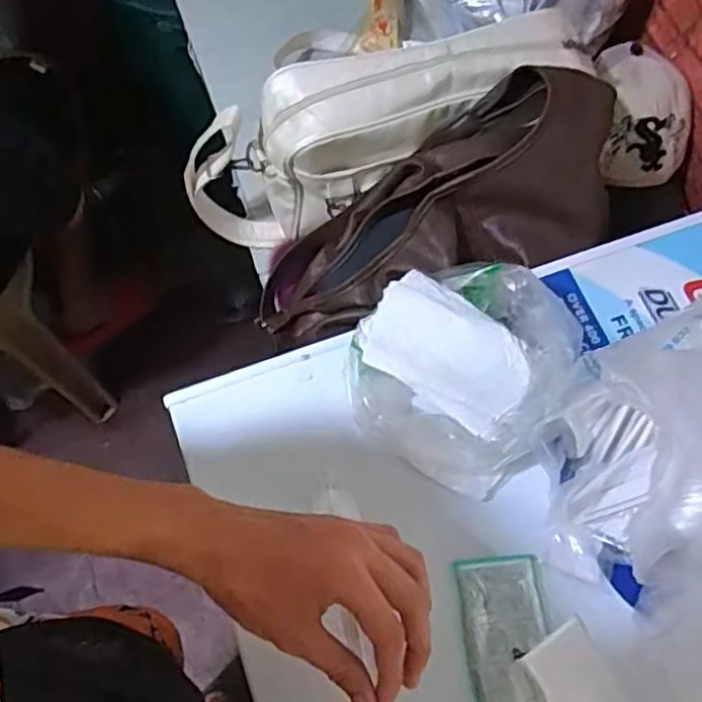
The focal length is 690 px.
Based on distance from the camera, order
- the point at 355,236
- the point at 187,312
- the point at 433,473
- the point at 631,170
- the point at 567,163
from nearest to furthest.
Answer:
the point at 433,473 → the point at 567,163 → the point at 355,236 → the point at 631,170 → the point at 187,312

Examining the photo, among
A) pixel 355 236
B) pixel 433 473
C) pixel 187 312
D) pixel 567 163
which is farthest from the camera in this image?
pixel 187 312

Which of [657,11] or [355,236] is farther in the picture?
[657,11]

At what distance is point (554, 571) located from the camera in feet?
1.67

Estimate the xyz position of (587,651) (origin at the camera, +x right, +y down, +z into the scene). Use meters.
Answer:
(0.167, 0.213, 0.490)

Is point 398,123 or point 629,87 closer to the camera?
point 398,123

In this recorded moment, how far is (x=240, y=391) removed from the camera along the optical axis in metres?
0.57

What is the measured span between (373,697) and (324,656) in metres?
0.04

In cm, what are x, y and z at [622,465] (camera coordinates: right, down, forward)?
(18.7, 7.9, 47.5)

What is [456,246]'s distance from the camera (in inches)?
25.91

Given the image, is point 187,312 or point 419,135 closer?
point 419,135

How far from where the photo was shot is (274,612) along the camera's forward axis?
0.38m

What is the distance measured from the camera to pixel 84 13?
1.09 m

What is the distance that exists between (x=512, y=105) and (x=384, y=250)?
17.1 centimetres

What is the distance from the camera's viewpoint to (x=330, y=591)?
0.38 metres

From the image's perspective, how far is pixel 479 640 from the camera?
49.0 centimetres

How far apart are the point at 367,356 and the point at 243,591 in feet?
0.69

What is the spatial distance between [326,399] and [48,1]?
870 millimetres

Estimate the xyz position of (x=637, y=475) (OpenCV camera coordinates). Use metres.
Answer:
(0.199, 0.087, 0.481)

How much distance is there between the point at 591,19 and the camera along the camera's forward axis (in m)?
0.74

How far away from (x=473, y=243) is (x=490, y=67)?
155 mm

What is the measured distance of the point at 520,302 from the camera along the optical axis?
0.56m

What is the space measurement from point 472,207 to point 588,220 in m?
0.10
